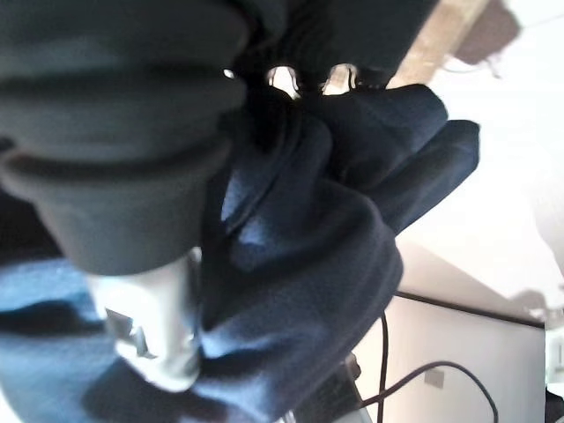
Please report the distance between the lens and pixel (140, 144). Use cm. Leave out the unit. 5.5
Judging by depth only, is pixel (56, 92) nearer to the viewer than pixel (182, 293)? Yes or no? yes
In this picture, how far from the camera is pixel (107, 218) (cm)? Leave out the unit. 6.3
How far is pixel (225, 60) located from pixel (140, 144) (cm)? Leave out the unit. 2.7
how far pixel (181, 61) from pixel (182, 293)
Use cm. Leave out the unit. 5.7
